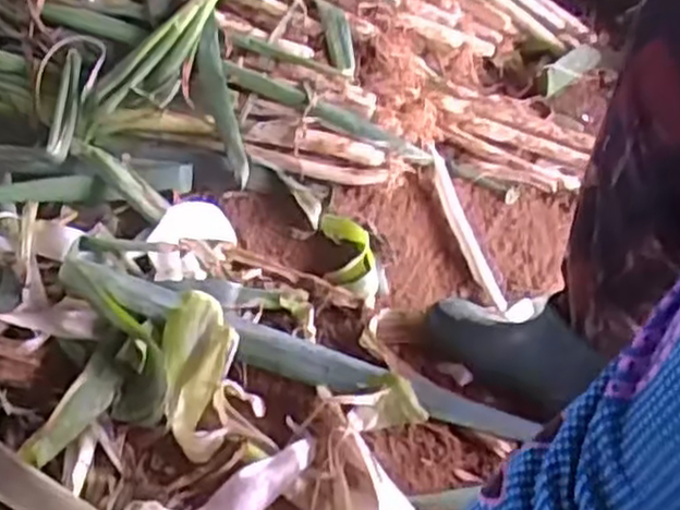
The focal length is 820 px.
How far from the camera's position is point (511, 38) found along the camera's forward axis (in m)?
1.31

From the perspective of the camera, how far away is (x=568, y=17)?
139.6cm

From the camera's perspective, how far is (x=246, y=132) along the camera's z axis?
3.478 ft

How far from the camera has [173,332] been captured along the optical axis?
0.82 meters

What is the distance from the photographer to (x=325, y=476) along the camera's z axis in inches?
29.48

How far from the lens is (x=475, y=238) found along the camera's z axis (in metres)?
1.07

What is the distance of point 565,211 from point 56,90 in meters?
0.69

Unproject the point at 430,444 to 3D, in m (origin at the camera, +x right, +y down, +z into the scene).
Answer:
(0.084, 0.179, 0.821)

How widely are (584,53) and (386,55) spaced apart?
0.41 metres

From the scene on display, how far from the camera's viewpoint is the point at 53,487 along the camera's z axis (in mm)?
662

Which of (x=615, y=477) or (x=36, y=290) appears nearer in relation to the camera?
(x=615, y=477)

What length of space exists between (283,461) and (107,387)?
0.17 metres

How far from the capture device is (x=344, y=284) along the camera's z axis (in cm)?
93.9

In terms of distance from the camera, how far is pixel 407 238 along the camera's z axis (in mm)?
1050

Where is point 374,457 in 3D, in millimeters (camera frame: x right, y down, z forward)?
(28, 182, 774)

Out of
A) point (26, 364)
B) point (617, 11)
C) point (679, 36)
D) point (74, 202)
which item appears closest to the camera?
point (679, 36)

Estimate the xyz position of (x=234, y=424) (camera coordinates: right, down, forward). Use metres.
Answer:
(-0.099, 0.155, 0.766)

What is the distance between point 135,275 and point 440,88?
0.55 m

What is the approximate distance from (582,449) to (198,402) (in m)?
0.56

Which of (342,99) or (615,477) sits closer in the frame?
(615,477)

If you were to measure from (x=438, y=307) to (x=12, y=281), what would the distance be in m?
0.45

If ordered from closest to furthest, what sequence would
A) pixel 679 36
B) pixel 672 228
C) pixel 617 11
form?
1. pixel 679 36
2. pixel 672 228
3. pixel 617 11

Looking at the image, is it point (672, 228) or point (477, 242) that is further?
point (477, 242)
